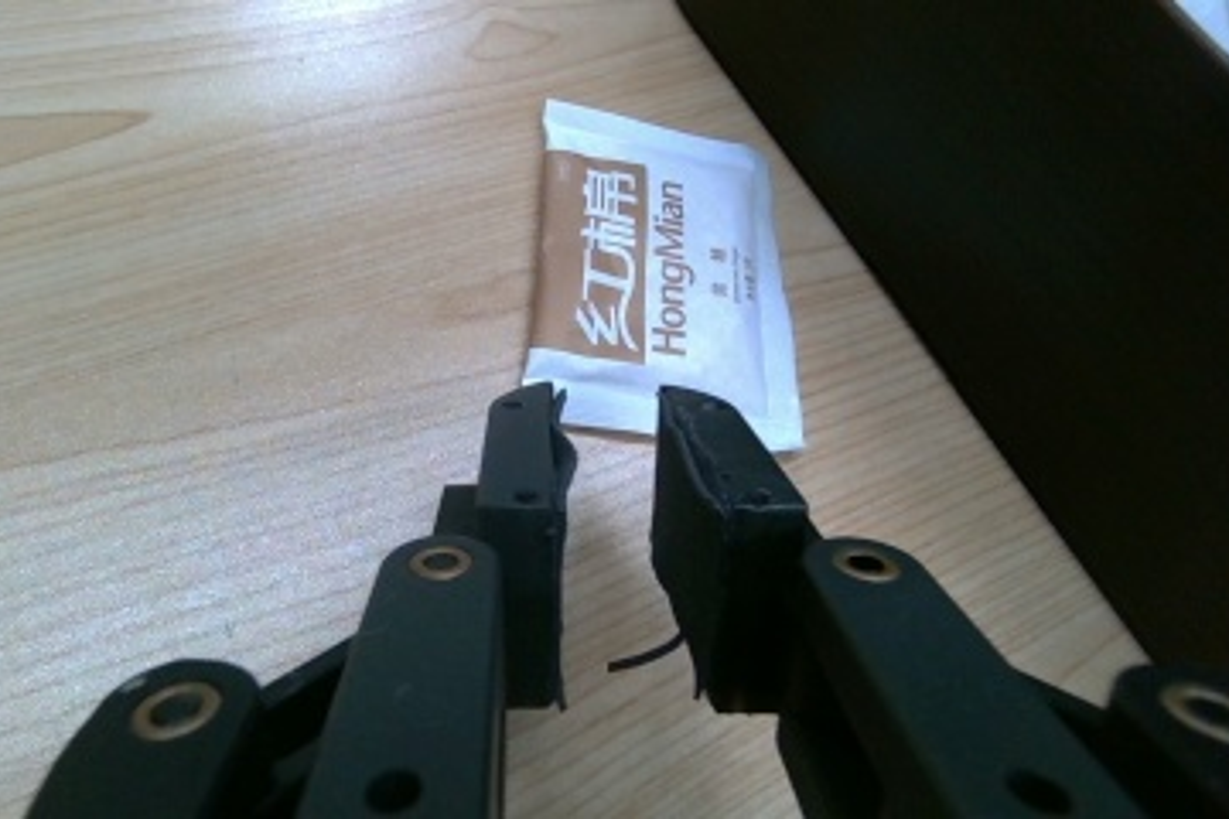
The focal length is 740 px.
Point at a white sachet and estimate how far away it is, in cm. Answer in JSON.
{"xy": [660, 312], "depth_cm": 13.4}
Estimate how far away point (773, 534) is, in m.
0.07
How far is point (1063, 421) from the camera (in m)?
0.12
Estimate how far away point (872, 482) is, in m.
0.13
